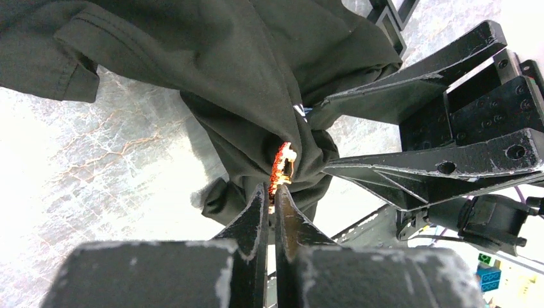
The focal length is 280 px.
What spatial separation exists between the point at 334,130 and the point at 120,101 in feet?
0.766

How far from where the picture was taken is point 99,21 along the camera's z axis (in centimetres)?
16.4

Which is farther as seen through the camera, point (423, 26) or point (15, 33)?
point (423, 26)

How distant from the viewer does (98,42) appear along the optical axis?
16.7 centimetres

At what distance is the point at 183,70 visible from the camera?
0.161 meters

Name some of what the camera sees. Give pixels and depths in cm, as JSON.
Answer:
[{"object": "brooch", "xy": [283, 165], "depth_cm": 15.0}]

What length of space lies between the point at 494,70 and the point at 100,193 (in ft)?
0.973

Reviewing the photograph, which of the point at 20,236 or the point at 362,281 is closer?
the point at 362,281

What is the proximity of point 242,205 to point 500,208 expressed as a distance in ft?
1.286

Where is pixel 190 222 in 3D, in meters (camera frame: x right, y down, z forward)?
(-0.080, 0.064, 0.259)

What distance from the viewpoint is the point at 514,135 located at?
142mm

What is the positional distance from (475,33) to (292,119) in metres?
0.132

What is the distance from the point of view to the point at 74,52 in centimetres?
17.4

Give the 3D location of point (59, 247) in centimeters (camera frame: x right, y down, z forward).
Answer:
(-16.0, 6.8, 20.2)

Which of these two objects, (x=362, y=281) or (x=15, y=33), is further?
(x=15, y=33)

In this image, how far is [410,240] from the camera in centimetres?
52.3

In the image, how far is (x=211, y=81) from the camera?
0.159 m

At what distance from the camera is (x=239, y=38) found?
0.156 m
